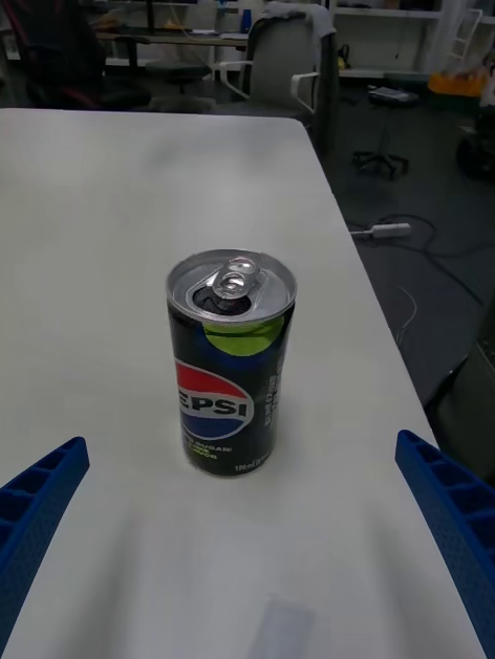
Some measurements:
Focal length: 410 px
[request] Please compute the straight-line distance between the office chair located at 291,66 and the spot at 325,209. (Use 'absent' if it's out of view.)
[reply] about 2.27 metres
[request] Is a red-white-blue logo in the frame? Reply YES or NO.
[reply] YES
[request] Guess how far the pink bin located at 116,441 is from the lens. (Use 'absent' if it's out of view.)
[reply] absent
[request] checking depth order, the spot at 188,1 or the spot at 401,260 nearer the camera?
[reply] the spot at 401,260
